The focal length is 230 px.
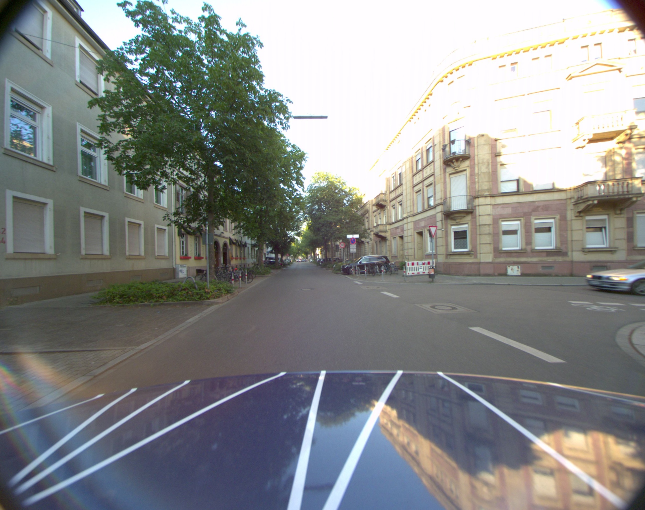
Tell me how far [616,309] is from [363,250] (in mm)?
31057

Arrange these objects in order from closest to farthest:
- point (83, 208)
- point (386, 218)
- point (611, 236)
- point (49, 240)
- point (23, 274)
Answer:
1. point (23, 274)
2. point (49, 240)
3. point (83, 208)
4. point (611, 236)
5. point (386, 218)

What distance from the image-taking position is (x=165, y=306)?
789 centimetres

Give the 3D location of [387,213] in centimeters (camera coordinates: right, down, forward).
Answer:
(737, -511, 2606)

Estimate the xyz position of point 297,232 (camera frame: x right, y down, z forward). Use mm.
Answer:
(-4828, -4578, 41890)

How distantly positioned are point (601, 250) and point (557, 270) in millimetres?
2175

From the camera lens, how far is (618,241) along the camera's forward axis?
1251 centimetres

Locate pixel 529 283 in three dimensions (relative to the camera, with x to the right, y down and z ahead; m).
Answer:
(11.31, 1.42, 12.47)

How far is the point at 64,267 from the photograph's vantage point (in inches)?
363

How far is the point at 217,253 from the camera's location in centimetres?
2675

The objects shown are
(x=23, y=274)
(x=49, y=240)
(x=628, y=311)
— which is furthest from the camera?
(x=49, y=240)

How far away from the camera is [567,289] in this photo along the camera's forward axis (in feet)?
33.9

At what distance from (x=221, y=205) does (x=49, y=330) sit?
7843 mm

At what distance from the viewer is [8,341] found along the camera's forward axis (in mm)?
4864

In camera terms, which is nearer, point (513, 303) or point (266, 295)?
point (513, 303)

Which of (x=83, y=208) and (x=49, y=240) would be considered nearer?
(x=49, y=240)

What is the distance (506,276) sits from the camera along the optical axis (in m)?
14.0

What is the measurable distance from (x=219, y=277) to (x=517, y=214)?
1884cm

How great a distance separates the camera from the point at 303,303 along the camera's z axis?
8.21 m

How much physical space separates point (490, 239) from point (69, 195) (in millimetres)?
21685

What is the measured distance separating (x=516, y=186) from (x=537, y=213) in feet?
6.65

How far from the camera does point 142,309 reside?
7.61 m

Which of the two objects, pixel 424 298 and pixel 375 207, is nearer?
pixel 424 298
